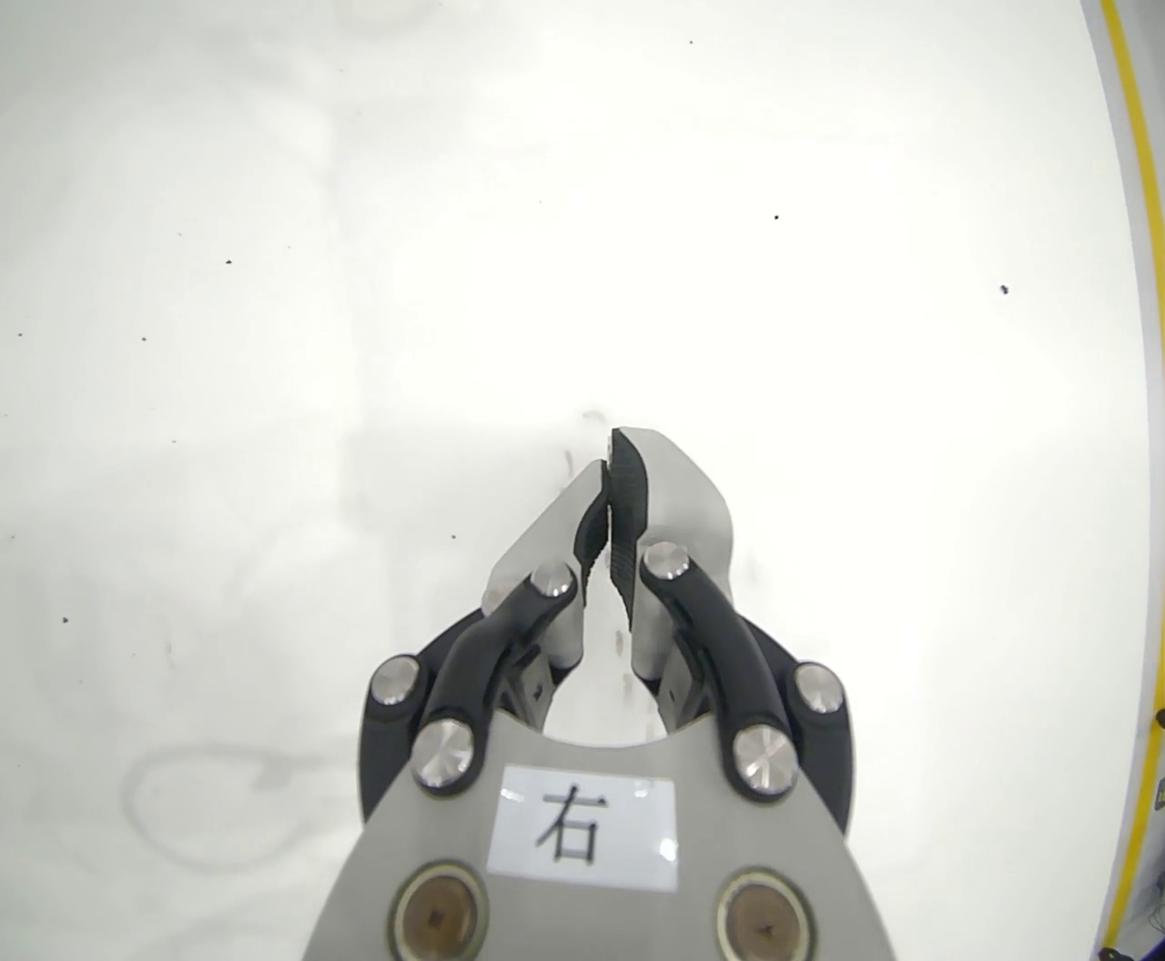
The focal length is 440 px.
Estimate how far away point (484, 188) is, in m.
0.144
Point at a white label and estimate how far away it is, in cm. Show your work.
Location: (564, 825)
Opposite edges: (495, 820), (676, 837)
Apparent span = sqrt((676 - 495)^2 + (837 - 820)^2) = 182 px
Real span ≈ 2.3 cm
Depth = focal length * real span / apparent span = 440 * 2.3 / 182 = 5.6 cm
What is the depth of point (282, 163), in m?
0.137
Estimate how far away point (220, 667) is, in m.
0.139
